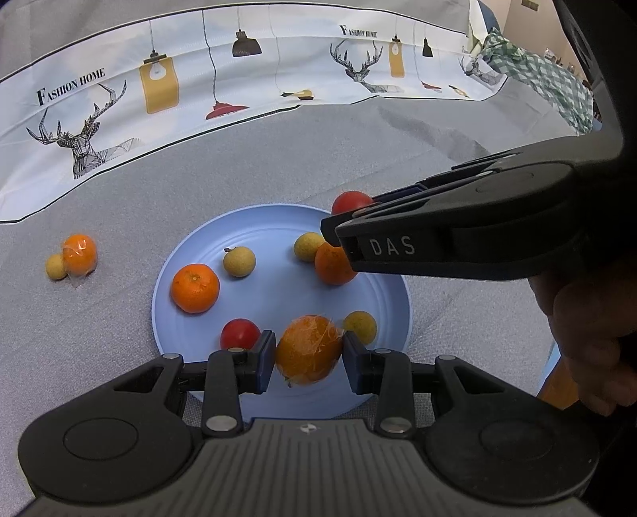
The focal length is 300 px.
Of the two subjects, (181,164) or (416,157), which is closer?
(181,164)

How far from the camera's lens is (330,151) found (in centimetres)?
39.1

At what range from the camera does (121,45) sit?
1.004ft

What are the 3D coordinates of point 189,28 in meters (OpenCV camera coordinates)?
(-0.214, -0.415, 0.359)

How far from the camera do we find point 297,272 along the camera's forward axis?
257mm

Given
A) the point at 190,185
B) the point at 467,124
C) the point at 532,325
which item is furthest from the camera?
the point at 467,124

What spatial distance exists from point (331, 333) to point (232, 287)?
0.413 feet

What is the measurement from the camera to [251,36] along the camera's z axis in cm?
42.6

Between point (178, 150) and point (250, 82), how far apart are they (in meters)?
0.227

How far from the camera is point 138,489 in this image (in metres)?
0.035

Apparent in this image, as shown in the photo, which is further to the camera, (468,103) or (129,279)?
(468,103)

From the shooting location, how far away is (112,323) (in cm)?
20.6

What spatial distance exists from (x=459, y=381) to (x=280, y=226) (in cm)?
22.9

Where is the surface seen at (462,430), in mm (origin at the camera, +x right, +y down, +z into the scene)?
(34, 37, 54)

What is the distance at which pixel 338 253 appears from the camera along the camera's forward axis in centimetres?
23.6

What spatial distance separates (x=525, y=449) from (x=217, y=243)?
0.260 meters

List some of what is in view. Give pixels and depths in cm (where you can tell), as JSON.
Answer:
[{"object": "red fruit", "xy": [239, 333], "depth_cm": 18.9}, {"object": "green checked cloth", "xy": [537, 75]}, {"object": "yellow fruit", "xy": [55, 267]}, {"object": "plastic-wrapped orange", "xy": [308, 354], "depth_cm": 13.3}, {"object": "light blue plate", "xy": [187, 262]}]

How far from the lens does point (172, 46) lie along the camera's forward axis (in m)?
0.362
